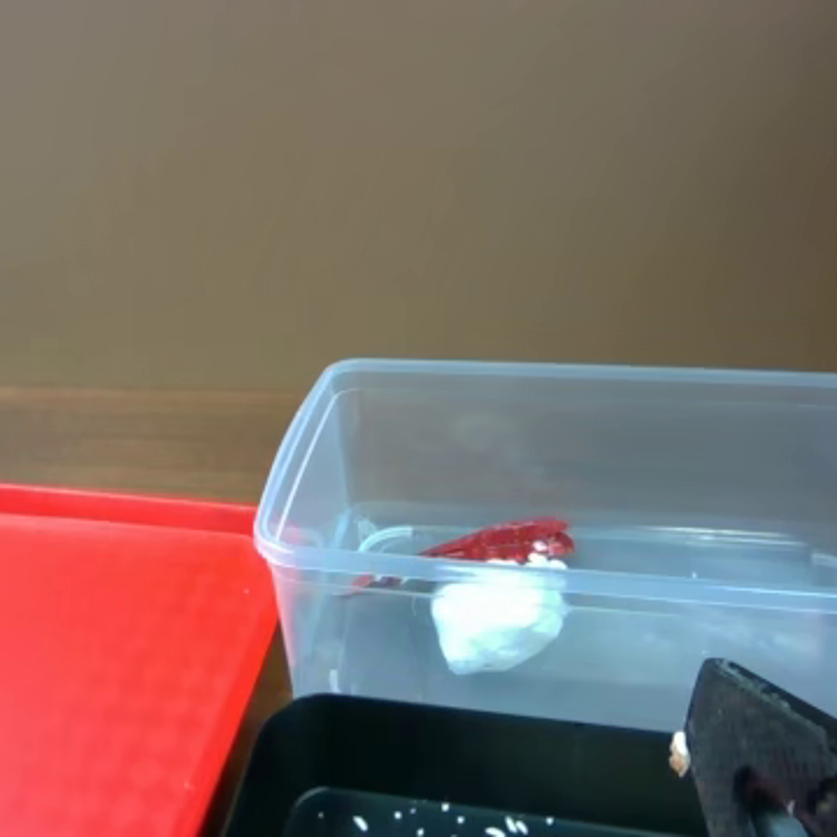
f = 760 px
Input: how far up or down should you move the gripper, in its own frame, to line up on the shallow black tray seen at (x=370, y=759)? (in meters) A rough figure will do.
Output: Down 0.17 m.
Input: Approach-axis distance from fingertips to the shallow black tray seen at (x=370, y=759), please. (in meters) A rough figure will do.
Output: Around 0.13 m.
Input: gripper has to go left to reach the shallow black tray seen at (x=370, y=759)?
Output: No.
